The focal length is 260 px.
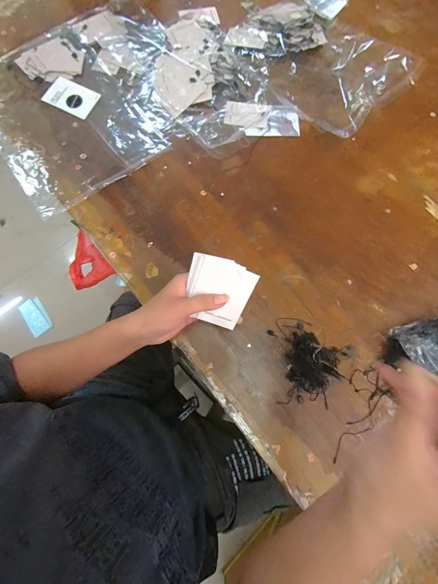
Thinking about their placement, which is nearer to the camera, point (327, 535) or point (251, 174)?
point (327, 535)

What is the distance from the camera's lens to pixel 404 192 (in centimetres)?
45.1

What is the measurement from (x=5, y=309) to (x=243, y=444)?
49.28 inches

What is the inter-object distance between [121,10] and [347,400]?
846mm

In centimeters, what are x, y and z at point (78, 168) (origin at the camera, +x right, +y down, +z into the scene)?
(-24.6, -21.6, 44.9)

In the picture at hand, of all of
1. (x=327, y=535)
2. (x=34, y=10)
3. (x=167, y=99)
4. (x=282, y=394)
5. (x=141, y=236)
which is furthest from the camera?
(x=34, y=10)

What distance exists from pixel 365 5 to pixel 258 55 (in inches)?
11.47

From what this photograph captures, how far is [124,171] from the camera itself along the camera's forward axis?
449 millimetres

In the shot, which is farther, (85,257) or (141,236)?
(85,257)

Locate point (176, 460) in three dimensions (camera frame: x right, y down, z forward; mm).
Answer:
(-61, 245, 373)

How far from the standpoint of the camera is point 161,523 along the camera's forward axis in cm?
26.1

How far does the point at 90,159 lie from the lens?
0.454m

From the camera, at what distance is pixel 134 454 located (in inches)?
12.52

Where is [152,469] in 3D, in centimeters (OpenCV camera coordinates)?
(-8.2, 22.0, 31.8)

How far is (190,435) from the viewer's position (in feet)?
1.594

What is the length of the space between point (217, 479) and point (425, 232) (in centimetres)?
56.1

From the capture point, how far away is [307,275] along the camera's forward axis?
415 mm

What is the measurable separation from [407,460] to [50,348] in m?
0.389

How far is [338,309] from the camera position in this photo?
0.403 m

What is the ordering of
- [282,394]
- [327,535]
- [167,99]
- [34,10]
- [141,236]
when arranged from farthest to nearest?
1. [34,10]
2. [167,99]
3. [141,236]
4. [282,394]
5. [327,535]

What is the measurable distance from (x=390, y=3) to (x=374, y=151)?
0.380 metres

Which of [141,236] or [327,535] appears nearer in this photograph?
[327,535]

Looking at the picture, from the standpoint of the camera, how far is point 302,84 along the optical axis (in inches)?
19.15
